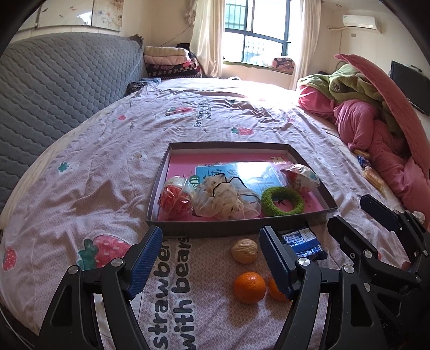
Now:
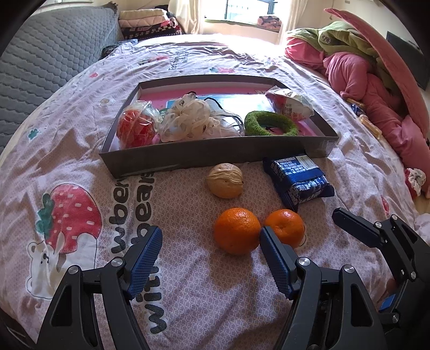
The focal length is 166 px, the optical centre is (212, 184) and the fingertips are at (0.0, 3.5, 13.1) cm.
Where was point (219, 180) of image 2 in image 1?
[241, 252]
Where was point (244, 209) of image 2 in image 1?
[255, 274]
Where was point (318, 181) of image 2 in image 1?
[314, 250]
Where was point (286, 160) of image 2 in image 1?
[291, 234]
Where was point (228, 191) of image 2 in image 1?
[246, 259]
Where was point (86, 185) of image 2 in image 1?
[130, 242]
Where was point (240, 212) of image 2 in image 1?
[252, 276]
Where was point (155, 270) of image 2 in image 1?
[190, 311]
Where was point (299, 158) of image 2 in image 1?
[301, 232]
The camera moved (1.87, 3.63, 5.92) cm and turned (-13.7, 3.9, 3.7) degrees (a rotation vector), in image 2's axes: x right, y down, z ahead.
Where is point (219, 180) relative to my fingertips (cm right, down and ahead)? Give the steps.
Same point in image 1: (241, 252)
Lens distortion: too large to triangulate
Estimated depth ≈ 14.5 cm
Right of the camera = (x − centre x) × depth ÷ focal length = (219 − 212) × 14.5 ÷ 166 = 0.6 cm
Down from the camera = (y − centre y) × depth ÷ focal length = (180 − 184) × 14.5 ÷ 166 = -0.3 cm
From the fingertips = (right, down, depth) − fingertips = (0.6, -0.3, 14.5) − (0.0, 3.5, 13.1) = (0.6, -3.8, 1.4) cm
Between the fingers? no
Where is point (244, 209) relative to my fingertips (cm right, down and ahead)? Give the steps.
Same point in image 1: (255, 274)
Lens distortion: too large to triangulate
Estimated depth ≈ 13.3 cm
Right of the camera = (x − centre x) × depth ÷ focal length = (244 − 212) × 13.3 ÷ 166 = 2.6 cm
Down from the camera = (y − centre y) × depth ÷ focal length = (209 − 184) × 13.3 ÷ 166 = 2.0 cm
From the fingertips = (right, down, depth) − fingertips = (2.6, 2.0, 13.3) − (0.0, 3.5, 13.1) = (2.6, -1.5, 0.2) cm
Between the fingers? maybe
